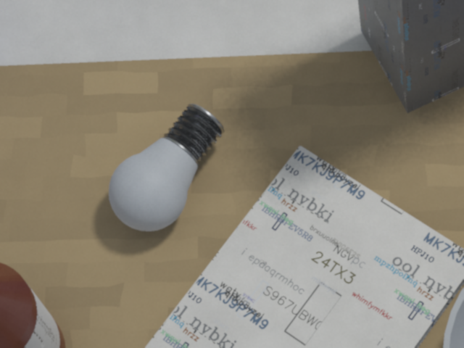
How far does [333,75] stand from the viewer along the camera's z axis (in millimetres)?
914

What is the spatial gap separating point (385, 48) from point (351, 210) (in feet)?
0.30

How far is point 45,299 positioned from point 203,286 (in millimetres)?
90

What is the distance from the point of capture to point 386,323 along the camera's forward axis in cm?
84.4

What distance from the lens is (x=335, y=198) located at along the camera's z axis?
0.87m

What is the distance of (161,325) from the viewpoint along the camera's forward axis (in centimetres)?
87.0

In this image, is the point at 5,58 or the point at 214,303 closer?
the point at 214,303

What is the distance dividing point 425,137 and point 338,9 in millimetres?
96

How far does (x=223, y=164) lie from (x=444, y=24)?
0.16m

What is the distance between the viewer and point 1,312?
78.3 cm

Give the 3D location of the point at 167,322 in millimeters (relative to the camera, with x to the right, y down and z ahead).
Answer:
(-35, 79, 859)

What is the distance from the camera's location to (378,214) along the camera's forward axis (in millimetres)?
868

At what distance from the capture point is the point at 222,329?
2.801 feet

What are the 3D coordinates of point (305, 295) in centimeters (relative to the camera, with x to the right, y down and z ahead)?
(3.9, 6.5, 85.5)

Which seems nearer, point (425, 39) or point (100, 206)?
point (425, 39)

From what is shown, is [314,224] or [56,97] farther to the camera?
[56,97]

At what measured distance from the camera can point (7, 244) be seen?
35.38 inches
